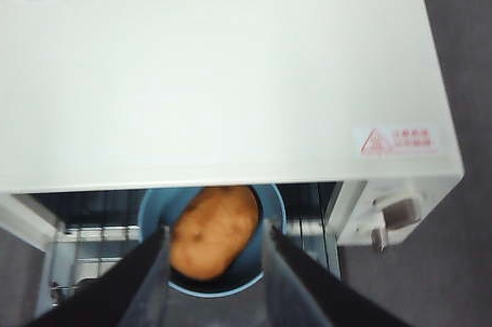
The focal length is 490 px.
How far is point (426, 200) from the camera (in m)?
0.365
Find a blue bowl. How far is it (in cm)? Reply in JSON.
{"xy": [163, 205], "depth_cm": 41.1}
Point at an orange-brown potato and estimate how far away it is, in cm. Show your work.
Position in the image: (214, 229)
Endpoints: (186, 207), (240, 250)
Size in the image = √((240 - 186)² + (250 - 207)²) = 69 px
Real size ≈ 5.6 cm
Depth = focal length · real size / size in the image = 490 · 5.6 / 69 = 39.8 cm
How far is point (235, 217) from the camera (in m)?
0.392
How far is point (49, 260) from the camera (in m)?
0.520
